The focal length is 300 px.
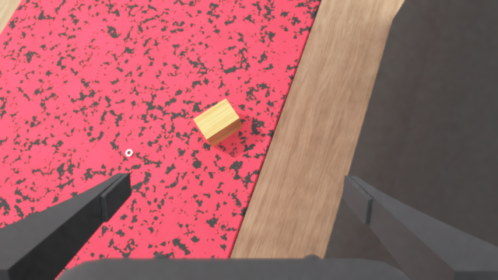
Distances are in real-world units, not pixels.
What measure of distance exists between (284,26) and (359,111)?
3.408 feet

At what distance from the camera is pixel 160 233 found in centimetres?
42.1

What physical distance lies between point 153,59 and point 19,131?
0.242 metres

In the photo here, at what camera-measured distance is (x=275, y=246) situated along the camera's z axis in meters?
1.290

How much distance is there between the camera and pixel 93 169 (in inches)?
17.75

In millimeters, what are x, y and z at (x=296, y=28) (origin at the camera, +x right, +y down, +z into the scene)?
(79, -185, 490)

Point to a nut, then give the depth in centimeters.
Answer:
[131, 154], 44.8 centimeters

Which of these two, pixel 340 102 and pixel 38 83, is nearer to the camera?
pixel 38 83

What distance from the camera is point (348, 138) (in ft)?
4.557

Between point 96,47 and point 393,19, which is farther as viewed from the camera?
point 393,19

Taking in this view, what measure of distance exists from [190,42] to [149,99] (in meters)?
0.118

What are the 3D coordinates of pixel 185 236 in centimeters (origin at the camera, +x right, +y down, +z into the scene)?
(-9.0, 13.7, 41.8)

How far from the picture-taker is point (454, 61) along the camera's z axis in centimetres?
66.5

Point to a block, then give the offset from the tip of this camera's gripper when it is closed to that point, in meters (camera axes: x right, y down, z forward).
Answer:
(219, 122), offset (-0.036, -0.047, 0.261)

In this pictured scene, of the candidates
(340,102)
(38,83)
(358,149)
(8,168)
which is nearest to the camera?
(8,168)

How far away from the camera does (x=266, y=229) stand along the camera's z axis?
4.298 ft

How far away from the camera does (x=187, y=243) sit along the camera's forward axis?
1.363ft

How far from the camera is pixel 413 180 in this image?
2.185ft
